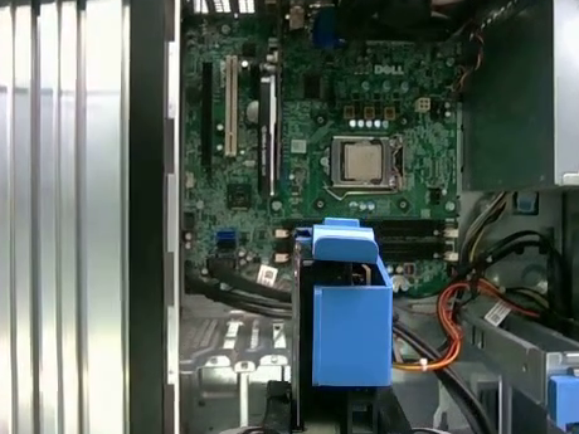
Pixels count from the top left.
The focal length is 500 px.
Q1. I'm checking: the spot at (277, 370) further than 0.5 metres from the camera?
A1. no

